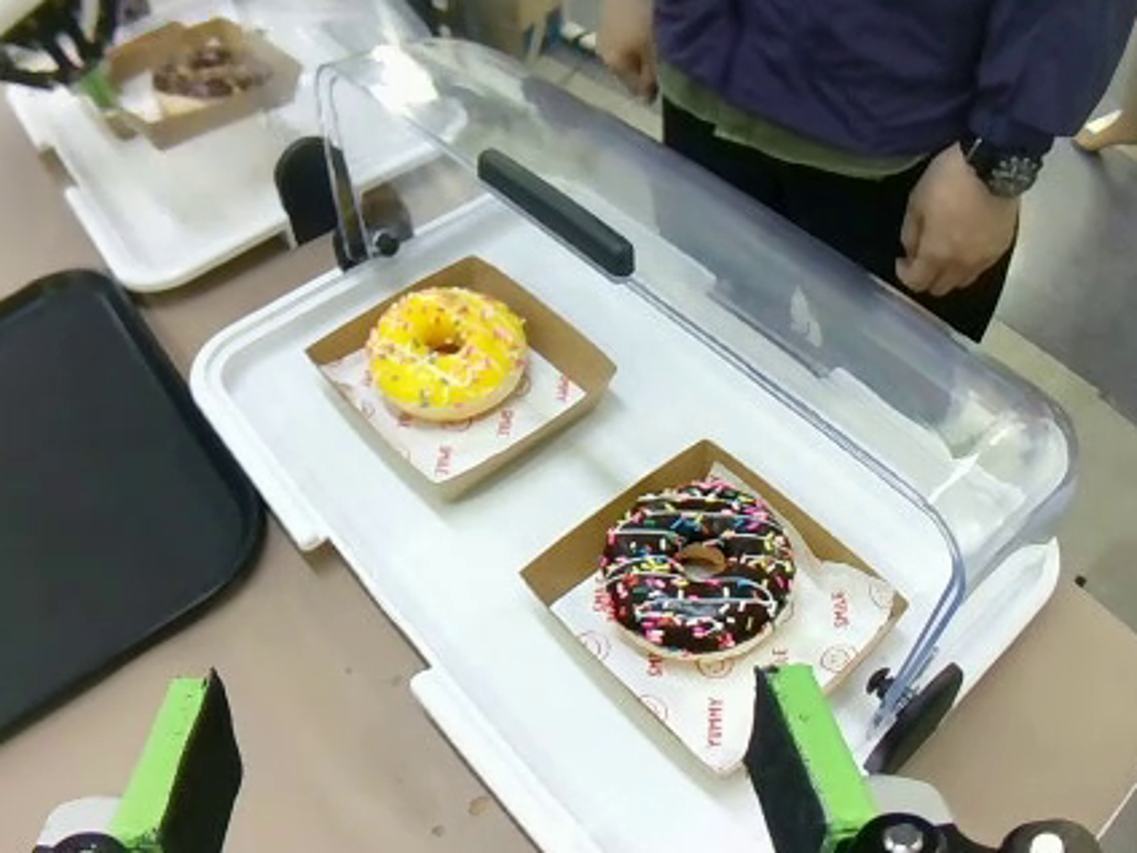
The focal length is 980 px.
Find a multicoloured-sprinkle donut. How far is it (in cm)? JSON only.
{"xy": [698, 567], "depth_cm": 46.7}
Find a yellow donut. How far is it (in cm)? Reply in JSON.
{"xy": [449, 350], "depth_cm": 58.9}
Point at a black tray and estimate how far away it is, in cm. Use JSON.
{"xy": [44, 505], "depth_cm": 56.8}
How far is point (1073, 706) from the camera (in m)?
0.428
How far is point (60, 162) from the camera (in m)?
0.817
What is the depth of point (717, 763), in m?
0.413
